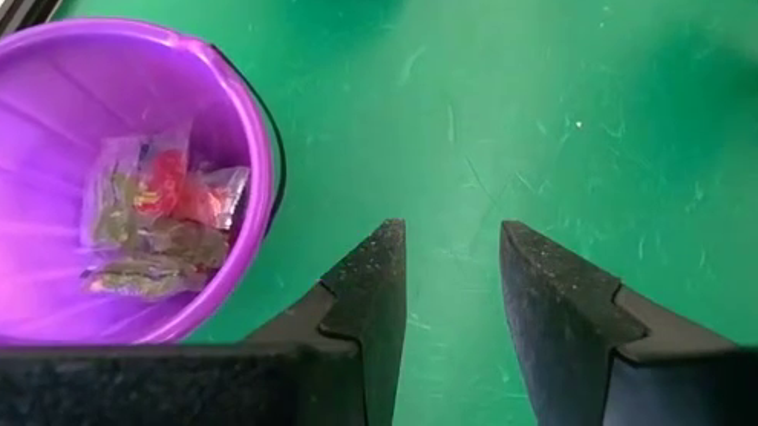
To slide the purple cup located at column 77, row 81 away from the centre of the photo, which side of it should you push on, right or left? right
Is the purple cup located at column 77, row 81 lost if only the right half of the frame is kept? yes
